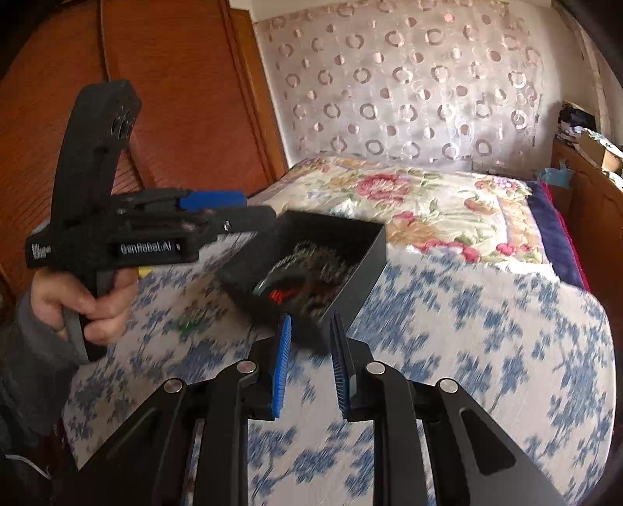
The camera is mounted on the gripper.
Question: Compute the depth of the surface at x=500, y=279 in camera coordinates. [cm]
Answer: 19.9

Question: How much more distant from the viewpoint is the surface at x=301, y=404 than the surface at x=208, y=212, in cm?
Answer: 3.7

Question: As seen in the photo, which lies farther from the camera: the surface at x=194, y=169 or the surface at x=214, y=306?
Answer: surface at x=194, y=169

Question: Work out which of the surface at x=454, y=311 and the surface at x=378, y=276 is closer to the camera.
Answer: surface at x=454, y=311

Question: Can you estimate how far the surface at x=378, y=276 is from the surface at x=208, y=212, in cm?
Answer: 17.9

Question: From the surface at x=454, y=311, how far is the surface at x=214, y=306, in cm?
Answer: 26.0

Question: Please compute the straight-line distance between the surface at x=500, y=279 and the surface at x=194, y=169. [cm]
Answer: 110.4

